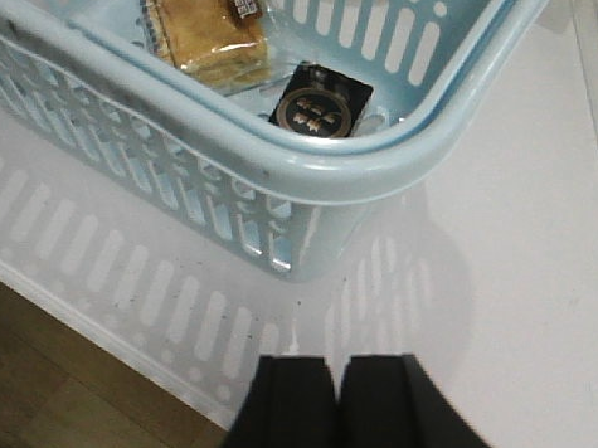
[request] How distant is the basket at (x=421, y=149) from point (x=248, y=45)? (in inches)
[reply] 9.2 inches
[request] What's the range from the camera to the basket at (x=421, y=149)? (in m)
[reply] 0.216 meters
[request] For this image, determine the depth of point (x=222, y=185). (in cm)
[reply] 30.2 centimeters
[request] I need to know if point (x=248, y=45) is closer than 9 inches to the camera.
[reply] No
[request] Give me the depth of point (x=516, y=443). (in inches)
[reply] 13.9 inches
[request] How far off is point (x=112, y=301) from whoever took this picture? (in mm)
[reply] 377 millimeters
